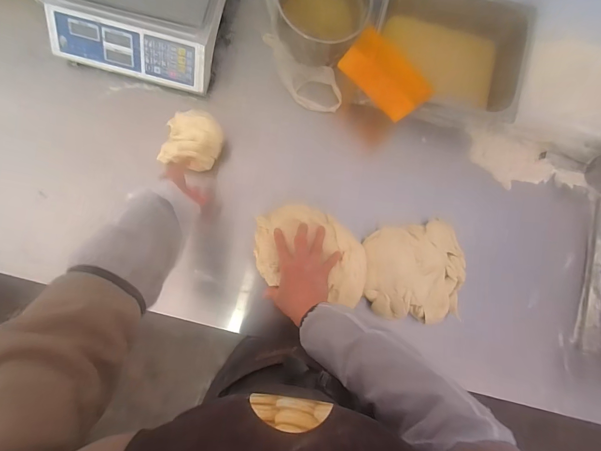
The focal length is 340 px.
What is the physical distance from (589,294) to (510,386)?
272 mm

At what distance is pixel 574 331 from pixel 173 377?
143.4 centimetres

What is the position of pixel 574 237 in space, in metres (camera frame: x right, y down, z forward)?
(0.627, 0.027, 0.758)

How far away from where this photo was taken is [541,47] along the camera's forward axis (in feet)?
2.39

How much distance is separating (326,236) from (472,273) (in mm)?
393

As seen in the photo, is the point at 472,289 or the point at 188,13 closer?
the point at 188,13

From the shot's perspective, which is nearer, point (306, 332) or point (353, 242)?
point (306, 332)

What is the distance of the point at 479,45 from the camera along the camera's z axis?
773 mm

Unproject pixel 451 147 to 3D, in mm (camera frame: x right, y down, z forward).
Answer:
(362, -187, 800)

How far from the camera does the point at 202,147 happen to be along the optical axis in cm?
69.0

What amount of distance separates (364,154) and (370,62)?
0.842 feet

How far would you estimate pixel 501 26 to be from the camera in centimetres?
72.9

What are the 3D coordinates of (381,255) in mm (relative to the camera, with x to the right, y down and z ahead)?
(171, 62, 704)

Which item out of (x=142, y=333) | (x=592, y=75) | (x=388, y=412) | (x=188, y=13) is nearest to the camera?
(x=388, y=412)

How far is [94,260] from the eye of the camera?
40.7 cm

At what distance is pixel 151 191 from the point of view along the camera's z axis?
51.6 centimetres

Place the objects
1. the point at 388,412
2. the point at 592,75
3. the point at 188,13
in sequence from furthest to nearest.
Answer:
1. the point at 592,75
2. the point at 188,13
3. the point at 388,412

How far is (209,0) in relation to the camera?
0.67 metres

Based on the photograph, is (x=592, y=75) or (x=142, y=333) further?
(x=142, y=333)

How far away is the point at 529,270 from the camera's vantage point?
0.75 m

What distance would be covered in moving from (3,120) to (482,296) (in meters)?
1.20

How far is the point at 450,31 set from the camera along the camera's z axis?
782 mm

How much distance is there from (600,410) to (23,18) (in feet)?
5.02
